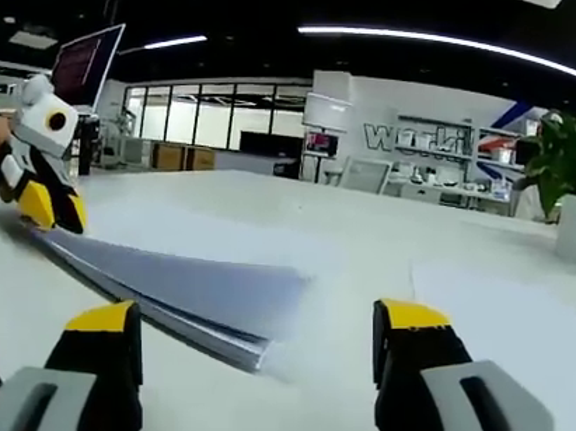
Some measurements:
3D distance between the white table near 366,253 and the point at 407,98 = 524 centimetres
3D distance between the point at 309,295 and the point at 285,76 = 572 centimetres
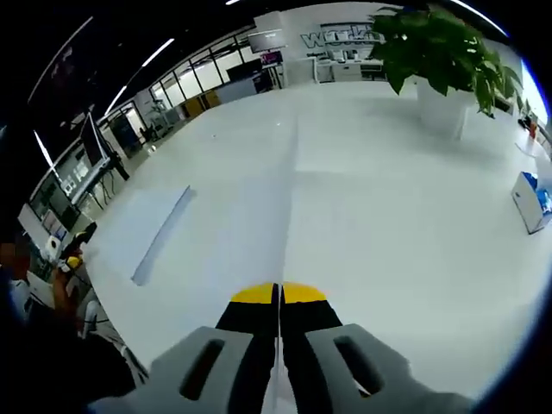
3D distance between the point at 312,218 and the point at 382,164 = 15 centimetres
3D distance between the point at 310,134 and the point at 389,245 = 30 centimetres
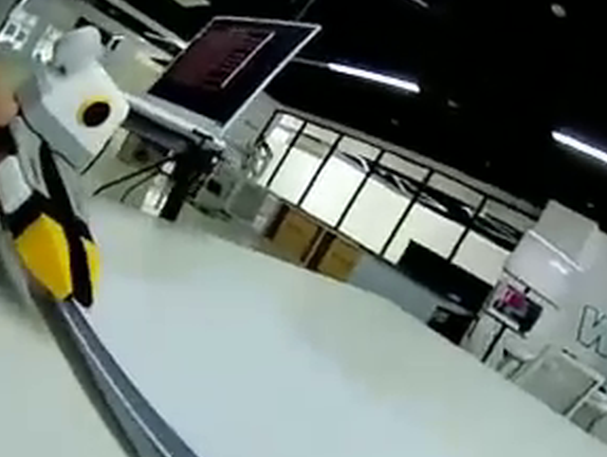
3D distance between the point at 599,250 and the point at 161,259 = 545 centimetres
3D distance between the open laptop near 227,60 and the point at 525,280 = 279 centimetres
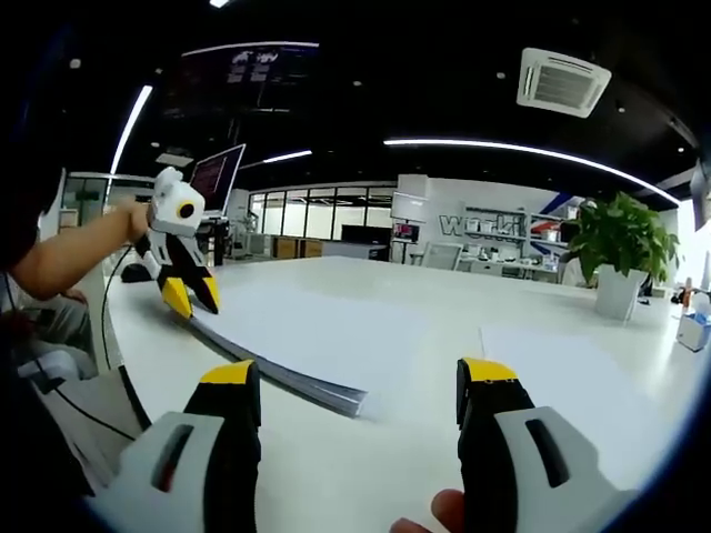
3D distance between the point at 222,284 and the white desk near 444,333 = 44 centimetres
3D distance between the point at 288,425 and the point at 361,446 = 5 centimetres
